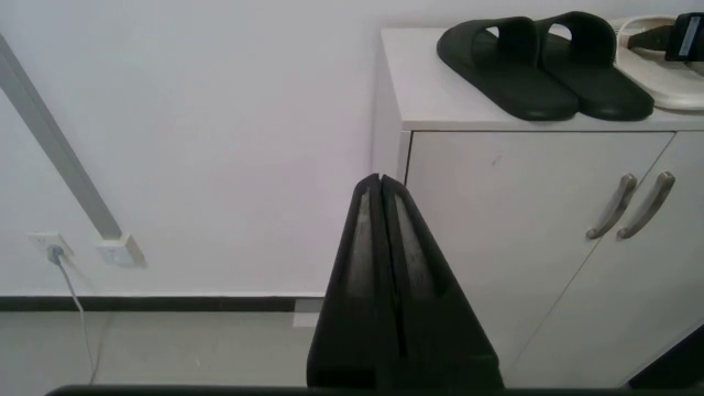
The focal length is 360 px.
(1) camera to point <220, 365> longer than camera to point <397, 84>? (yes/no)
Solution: yes
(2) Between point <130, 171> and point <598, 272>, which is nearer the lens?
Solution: point <598, 272>
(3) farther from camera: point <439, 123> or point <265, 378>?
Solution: point <265, 378>
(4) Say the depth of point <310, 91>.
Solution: approximately 65.2cm
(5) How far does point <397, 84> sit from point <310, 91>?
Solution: approximately 29.7cm
